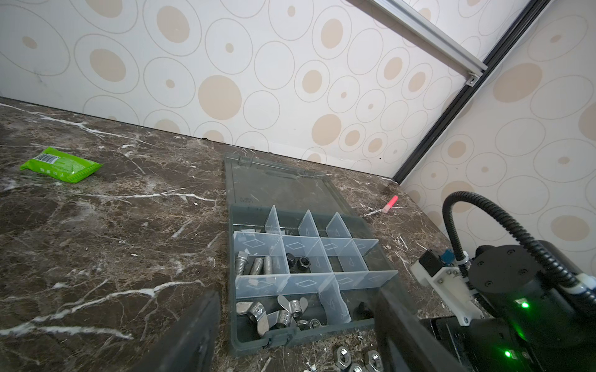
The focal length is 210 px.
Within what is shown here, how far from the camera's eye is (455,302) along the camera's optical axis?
27.2cm

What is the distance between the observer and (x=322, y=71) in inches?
22.56

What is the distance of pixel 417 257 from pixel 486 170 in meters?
0.40

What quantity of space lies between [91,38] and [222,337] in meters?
0.56

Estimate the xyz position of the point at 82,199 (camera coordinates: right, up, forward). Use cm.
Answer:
(-31.7, -2.0, 30.9)

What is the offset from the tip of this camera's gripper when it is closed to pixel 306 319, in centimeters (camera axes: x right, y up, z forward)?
(1.6, -13.2, 21.0)

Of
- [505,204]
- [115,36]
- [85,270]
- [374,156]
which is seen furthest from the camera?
[374,156]

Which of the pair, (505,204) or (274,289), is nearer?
(274,289)

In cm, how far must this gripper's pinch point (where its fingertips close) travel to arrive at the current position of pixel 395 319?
4.2

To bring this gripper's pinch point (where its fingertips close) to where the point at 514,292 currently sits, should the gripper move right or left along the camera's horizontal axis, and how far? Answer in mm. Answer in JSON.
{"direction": "right", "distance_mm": 183}

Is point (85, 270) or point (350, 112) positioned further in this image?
point (350, 112)

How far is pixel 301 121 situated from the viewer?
645mm

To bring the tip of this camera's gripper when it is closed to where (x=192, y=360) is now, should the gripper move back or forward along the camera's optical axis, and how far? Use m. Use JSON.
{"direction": "back", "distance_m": 0.023}

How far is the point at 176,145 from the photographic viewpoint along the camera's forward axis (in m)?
0.48

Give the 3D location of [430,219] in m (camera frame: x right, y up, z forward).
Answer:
(0.515, -0.122, 0.799)

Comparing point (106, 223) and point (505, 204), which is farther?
point (505, 204)

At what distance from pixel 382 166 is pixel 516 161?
0.39 meters

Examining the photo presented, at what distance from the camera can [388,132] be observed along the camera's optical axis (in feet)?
2.53

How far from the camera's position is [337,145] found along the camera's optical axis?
743 mm

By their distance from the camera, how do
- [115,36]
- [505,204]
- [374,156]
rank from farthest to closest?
1. [374,156]
2. [505,204]
3. [115,36]

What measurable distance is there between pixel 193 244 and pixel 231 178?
0.17 metres

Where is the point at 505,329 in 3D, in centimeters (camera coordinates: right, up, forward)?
(22.2, -14.3, 22.1)

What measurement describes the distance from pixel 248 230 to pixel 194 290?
0.413 ft

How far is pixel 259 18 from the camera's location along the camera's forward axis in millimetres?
464

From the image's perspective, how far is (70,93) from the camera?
0.44m

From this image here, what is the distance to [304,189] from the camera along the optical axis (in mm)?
556

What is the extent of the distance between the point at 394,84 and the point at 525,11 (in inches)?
15.61
